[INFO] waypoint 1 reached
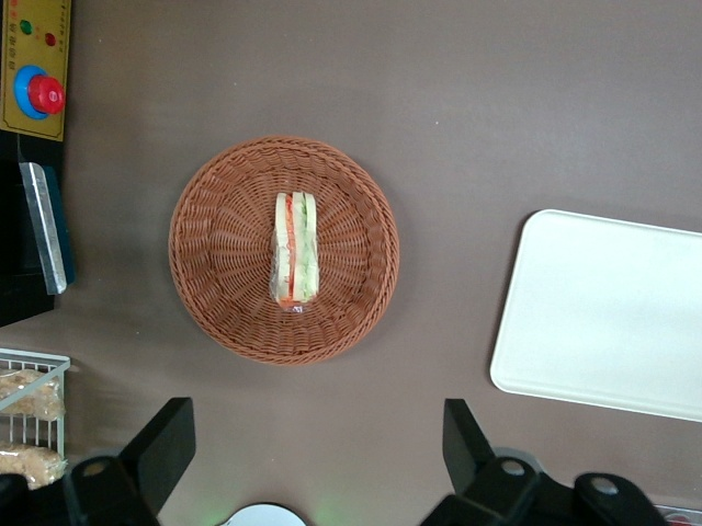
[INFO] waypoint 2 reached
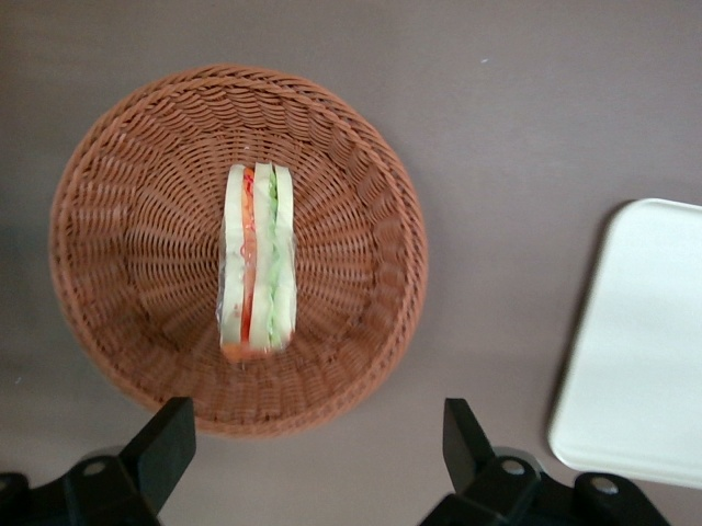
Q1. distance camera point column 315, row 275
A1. approximately 373 millimeters

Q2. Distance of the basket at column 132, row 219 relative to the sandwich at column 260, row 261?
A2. approximately 149 millimeters

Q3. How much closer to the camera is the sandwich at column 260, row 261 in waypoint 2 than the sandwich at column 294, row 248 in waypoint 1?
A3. 207 millimeters

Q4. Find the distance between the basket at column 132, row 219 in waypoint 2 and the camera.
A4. approximately 366 millimeters

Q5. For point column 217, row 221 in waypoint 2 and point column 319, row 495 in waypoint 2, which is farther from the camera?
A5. point column 319, row 495 in waypoint 2

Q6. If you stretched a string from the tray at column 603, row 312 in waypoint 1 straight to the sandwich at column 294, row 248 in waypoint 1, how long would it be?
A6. approximately 435 millimeters

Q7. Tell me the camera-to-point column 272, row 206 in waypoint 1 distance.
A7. approximately 560 millimeters

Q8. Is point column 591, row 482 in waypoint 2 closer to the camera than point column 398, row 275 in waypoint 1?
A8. yes

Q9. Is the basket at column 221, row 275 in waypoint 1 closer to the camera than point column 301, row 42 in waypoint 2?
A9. no

